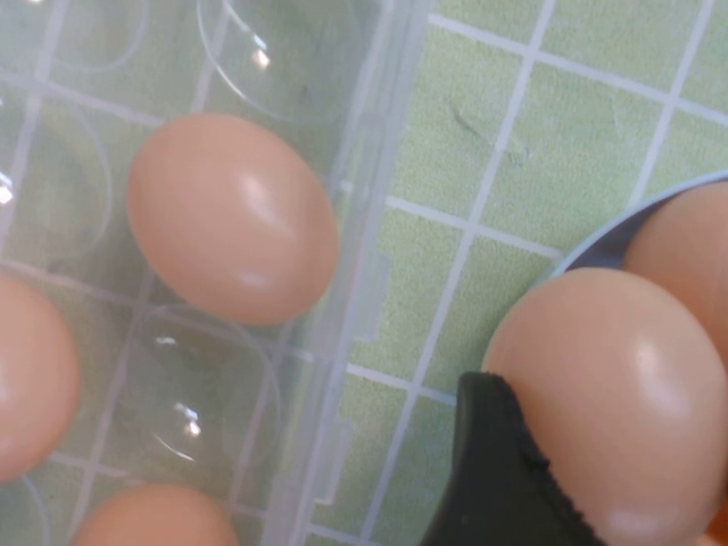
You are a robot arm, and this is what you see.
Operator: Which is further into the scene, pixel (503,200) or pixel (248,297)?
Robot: pixel (503,200)
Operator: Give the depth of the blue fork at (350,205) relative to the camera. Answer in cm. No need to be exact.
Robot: no blue fork in this image
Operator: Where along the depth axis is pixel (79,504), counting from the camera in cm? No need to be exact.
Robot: 20cm
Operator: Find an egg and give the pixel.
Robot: (614,399)
